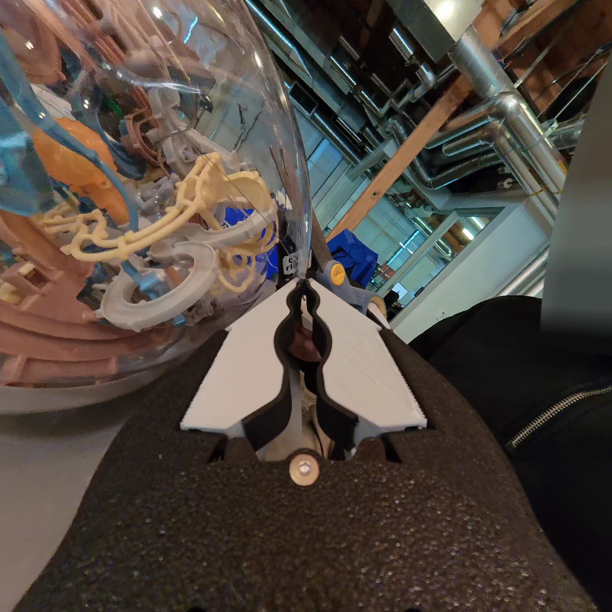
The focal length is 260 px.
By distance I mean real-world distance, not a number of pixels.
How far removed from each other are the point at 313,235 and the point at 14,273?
0.151 m

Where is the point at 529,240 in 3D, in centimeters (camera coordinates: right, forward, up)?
(247.2, 283.4, 72.7)

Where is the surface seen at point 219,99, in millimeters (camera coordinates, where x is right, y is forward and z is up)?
(-35, 103, 83)

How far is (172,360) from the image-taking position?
0.145 metres

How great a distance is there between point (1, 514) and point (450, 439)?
0.513 ft

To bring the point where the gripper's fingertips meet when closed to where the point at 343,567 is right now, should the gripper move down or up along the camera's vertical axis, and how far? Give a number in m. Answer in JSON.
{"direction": "down", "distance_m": 0.055}

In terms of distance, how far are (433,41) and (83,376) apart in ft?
10.393

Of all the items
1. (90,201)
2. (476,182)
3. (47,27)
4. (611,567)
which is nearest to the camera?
(47,27)

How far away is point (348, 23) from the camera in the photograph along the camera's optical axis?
11.437ft

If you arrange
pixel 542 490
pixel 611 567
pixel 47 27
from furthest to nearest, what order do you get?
pixel 542 490
pixel 611 567
pixel 47 27

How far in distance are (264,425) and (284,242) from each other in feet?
0.365

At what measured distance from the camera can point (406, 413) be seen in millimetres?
67

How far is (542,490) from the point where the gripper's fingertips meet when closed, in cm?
26.3

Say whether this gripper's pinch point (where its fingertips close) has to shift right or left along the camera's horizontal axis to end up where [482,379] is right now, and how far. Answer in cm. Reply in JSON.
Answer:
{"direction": "right", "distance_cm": 20.7}

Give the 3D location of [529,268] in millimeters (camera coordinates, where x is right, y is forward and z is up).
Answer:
(2331, 2681, 391)

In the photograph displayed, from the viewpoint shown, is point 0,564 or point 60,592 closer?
point 60,592

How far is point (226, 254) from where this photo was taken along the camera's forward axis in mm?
122

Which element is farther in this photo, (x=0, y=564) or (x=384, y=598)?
(x=0, y=564)

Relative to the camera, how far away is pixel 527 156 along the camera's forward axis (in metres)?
2.157

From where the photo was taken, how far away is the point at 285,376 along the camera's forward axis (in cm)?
7.7

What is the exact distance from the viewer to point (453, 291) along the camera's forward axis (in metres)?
3.037

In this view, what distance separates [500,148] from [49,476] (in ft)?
10.653

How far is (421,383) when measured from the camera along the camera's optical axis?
0.245ft

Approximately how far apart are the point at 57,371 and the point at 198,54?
13.6cm

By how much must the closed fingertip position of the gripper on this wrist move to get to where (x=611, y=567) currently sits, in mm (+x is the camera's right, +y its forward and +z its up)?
(198, 14, -184)

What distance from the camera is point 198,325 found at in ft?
0.461

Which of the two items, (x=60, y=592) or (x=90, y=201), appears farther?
(x=90, y=201)
